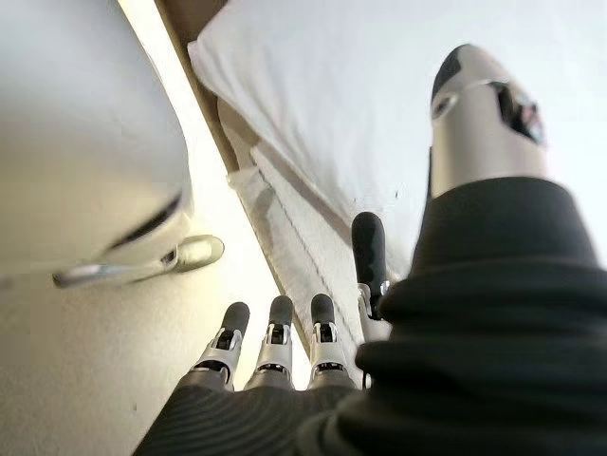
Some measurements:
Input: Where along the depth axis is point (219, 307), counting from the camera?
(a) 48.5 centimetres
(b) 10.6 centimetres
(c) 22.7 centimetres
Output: (a)
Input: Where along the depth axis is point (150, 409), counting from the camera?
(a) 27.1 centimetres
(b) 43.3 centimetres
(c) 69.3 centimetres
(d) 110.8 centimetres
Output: (b)
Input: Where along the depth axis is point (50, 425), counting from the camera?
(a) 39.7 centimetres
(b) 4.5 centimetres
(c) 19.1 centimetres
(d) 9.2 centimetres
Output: (a)
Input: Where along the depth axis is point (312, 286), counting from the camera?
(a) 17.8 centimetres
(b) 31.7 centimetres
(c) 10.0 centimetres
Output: (b)
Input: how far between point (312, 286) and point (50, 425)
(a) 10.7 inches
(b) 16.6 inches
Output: (b)
